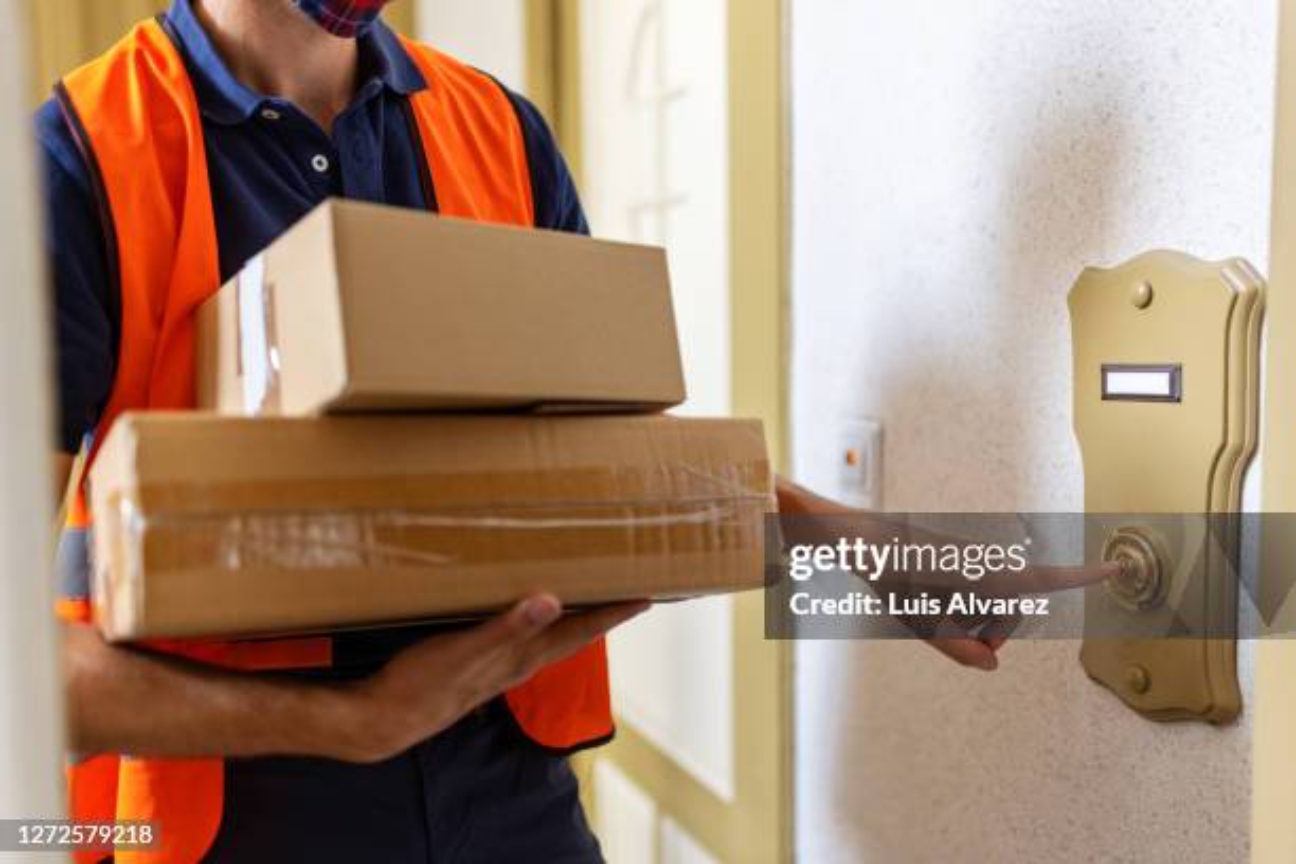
Measure how far the cardboard box seen at (x=416, y=515) and the brass doorbell plate seen at (x=1167, y=469) are from each other. Use millimetres. Reply in plain English.

Close to 447mm.

What is the depth value of pixel (x=20, y=742) (millimetres)? Reply in plain English.

It's about 489mm away.

Let me know the depth of pixel (x=1195, y=536). Use millimetres. Reply in plain English.

Close to 902mm.

